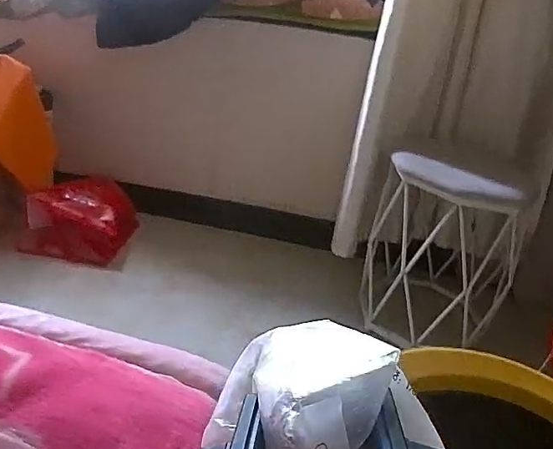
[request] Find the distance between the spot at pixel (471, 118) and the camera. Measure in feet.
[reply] The depth is 4.1 ft.
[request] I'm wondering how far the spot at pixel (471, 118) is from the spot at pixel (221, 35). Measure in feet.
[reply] That's roughly 2.3 ft.
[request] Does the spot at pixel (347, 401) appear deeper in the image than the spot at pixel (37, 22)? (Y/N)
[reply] N
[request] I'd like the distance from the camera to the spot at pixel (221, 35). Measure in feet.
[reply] Estimated at 4.5 ft.
